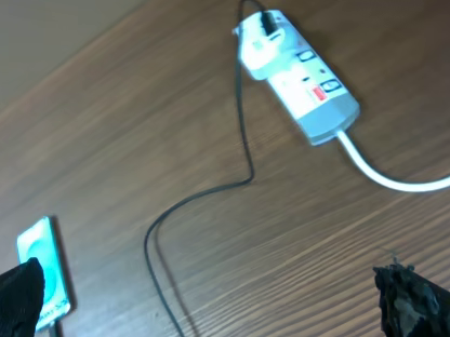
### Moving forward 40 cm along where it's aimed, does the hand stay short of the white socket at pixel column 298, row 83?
No.

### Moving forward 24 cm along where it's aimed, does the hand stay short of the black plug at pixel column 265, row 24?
Yes.

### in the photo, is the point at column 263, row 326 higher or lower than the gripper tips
The point at column 263, row 326 is lower in the photo.

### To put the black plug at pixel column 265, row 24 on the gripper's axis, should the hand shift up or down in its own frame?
Shift up.

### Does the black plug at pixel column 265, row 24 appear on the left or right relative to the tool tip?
Confirmed: right.

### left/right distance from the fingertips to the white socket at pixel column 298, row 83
Maybe 98 mm right.

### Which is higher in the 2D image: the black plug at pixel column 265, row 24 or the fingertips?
In the 2D image, the black plug at pixel column 265, row 24 appears higher than the fingertips.

